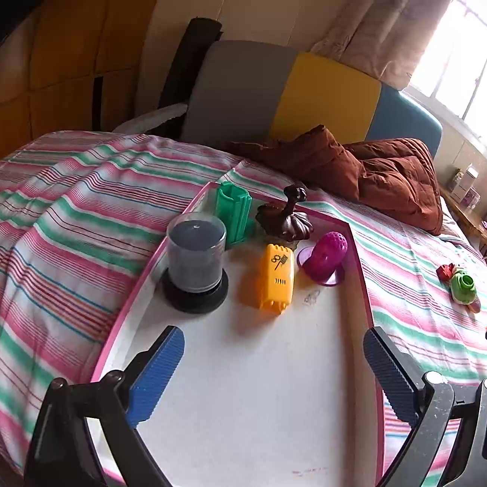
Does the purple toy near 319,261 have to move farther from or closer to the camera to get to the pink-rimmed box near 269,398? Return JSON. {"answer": "closer"}
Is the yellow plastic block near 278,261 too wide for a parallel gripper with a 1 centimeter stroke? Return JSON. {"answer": true}
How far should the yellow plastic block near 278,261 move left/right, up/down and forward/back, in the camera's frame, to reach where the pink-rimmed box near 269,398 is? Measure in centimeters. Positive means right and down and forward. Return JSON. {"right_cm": -1, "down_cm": 10, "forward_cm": -5}
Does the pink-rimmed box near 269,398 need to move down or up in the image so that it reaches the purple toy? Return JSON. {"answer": "up"}
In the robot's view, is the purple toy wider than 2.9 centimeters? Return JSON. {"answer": true}
